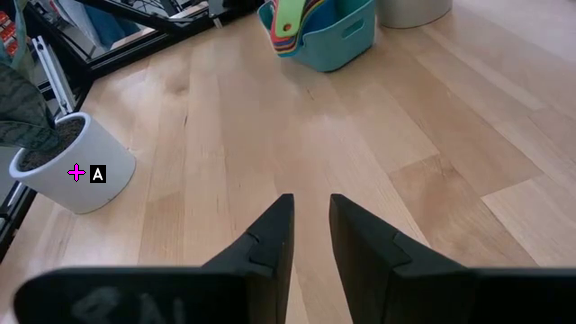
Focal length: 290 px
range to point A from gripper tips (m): 0.295
